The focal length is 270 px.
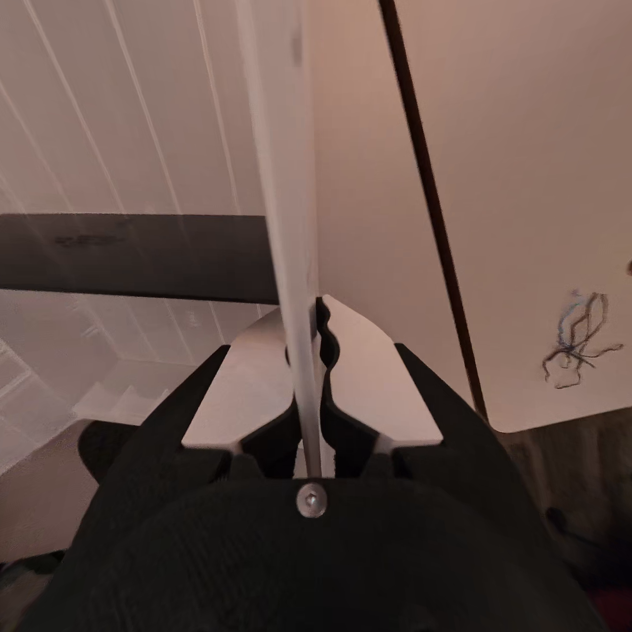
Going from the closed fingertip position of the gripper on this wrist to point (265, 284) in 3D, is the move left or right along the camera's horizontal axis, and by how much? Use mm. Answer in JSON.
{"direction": "left", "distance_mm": 19}

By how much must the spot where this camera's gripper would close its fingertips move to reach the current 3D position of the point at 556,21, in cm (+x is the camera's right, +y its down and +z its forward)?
(17.4, -20.4, 4.6)

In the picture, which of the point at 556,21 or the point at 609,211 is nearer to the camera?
the point at 556,21

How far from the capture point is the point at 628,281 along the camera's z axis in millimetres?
256

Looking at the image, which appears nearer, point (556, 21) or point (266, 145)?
point (266, 145)

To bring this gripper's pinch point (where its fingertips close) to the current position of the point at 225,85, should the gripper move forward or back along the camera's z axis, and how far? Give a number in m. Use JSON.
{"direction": "back", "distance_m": 0.033}

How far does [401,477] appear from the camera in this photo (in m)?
0.060

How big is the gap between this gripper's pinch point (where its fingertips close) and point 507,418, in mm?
314

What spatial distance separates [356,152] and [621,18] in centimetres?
20.5

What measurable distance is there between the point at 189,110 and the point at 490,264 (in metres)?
0.260

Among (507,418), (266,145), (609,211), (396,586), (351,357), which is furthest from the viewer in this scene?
(507,418)

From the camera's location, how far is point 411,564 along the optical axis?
0.042 m

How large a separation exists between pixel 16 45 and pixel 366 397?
202mm

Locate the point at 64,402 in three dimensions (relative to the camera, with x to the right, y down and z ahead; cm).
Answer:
(-26.9, 9.2, 28.3)

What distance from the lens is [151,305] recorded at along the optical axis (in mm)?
202

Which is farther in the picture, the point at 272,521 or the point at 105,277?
the point at 105,277

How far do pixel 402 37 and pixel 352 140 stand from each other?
0.072 meters

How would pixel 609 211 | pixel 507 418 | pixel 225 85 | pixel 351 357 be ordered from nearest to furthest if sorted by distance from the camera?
pixel 351 357
pixel 225 85
pixel 609 211
pixel 507 418

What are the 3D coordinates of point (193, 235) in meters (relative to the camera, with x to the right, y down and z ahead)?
(-0.059, -0.038, 0.127)

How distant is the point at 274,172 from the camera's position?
0.057 meters

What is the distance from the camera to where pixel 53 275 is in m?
0.097

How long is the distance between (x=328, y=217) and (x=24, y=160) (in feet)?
0.613

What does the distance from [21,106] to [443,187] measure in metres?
0.266

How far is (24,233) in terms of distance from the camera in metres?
0.122

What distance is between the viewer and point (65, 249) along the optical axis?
0.112m

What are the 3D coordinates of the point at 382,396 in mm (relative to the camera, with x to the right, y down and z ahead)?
(19, 23, 76)

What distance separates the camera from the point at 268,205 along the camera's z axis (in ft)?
0.199
